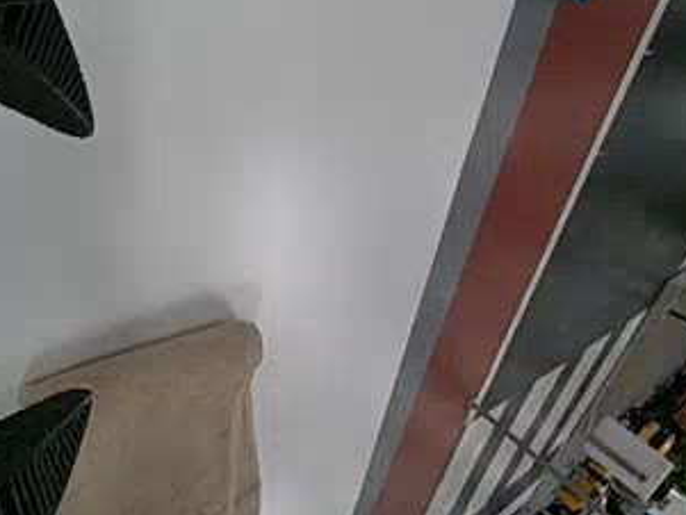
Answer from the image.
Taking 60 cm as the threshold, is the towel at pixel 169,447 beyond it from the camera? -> no
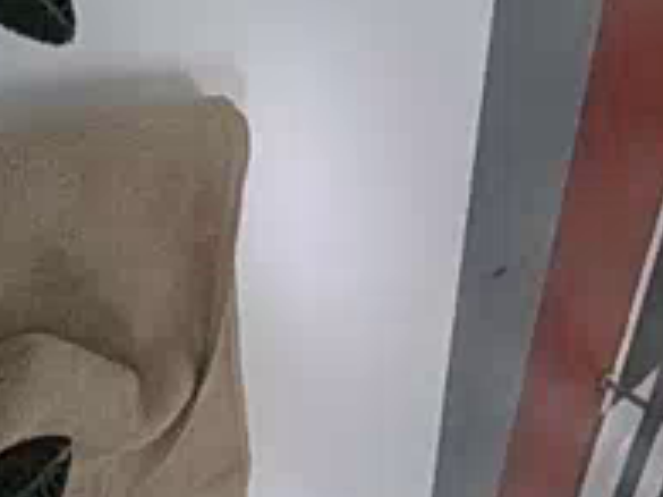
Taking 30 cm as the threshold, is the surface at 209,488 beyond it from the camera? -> yes
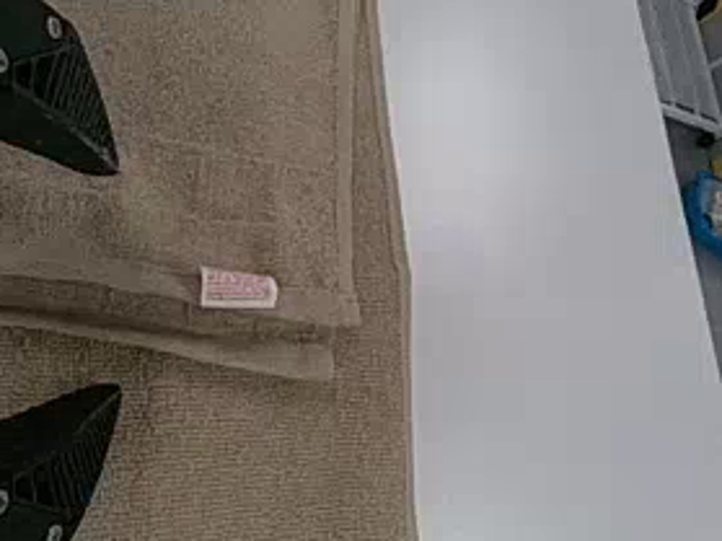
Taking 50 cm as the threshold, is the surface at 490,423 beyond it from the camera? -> no
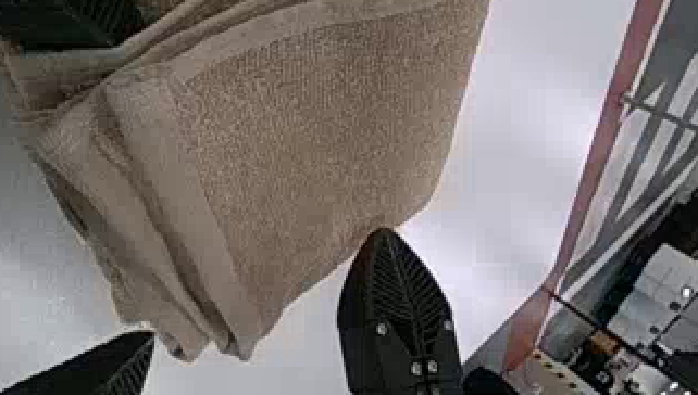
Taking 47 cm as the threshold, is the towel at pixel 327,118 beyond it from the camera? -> no
